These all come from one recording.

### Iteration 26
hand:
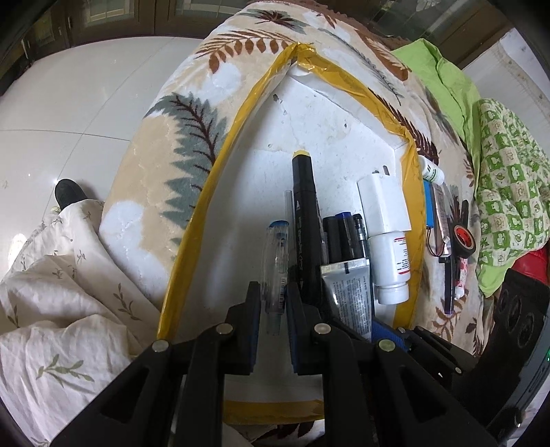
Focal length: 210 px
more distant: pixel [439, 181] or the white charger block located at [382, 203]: Pixel [439, 181]
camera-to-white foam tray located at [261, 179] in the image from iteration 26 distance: 15.3 centimetres

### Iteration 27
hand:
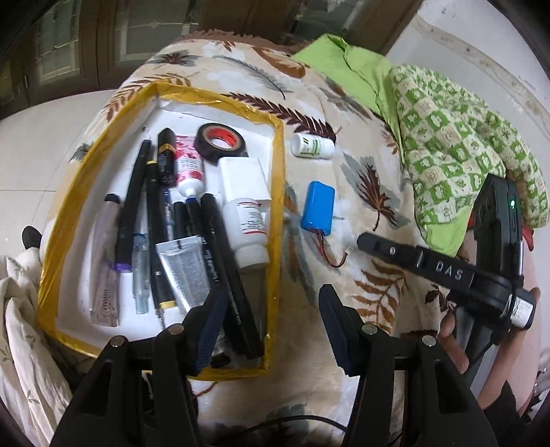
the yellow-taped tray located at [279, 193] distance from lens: 20.4 centimetres
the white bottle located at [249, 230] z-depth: 17.3 centimetres
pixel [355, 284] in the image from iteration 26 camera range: 13.2 centimetres

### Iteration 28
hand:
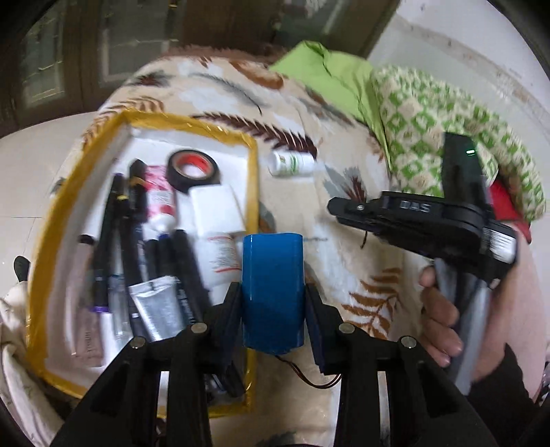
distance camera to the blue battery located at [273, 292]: 10.8 centimetres
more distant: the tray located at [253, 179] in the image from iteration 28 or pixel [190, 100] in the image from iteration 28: Pixel [190, 100] in the image from iteration 28
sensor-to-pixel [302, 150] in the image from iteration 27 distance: 27.0 centimetres
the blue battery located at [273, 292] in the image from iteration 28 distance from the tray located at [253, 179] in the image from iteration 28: 14.8 centimetres
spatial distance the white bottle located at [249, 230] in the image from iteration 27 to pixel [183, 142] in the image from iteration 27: 14.0 centimetres
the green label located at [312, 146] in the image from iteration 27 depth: 26.9 centimetres
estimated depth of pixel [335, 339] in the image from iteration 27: 8.0 centimetres
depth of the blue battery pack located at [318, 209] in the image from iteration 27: 24.0 centimetres
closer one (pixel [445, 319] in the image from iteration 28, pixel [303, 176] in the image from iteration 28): Pixel [445, 319] in the image from iteration 28
